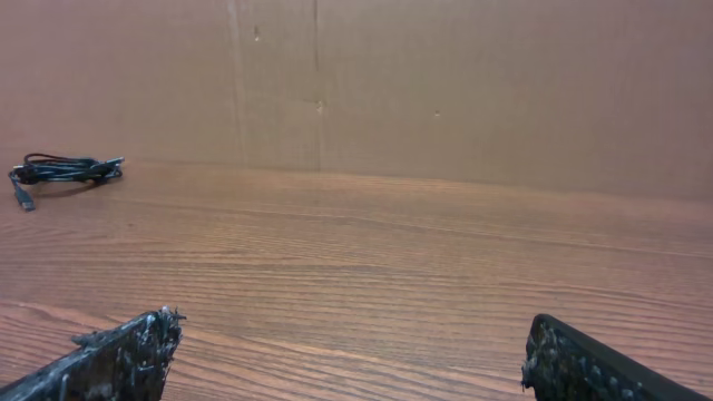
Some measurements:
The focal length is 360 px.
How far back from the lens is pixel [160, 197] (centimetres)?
55.2 centimetres

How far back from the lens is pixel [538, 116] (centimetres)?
53.8 centimetres

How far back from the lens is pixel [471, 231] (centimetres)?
46.6 centimetres

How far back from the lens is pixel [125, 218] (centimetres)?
49.7 centimetres

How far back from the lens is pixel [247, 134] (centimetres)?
63.8 centimetres

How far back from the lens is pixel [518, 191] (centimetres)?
57.1 centimetres

